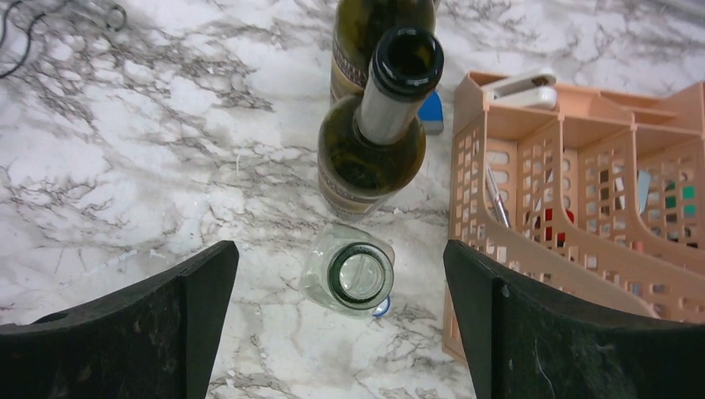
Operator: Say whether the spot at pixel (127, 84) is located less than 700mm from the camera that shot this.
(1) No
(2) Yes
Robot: 2
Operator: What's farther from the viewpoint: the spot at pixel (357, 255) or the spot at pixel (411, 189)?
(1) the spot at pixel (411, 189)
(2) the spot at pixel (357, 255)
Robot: 1
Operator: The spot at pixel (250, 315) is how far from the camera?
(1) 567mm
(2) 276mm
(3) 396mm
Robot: 3
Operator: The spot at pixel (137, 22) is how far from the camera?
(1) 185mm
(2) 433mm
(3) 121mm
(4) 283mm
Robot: 2
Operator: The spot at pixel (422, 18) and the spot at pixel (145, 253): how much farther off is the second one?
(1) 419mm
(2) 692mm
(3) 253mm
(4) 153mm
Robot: 4
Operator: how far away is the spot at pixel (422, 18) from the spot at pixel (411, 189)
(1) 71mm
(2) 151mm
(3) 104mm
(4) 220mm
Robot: 4
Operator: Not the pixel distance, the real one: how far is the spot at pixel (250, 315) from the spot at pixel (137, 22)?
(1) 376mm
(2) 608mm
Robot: 1
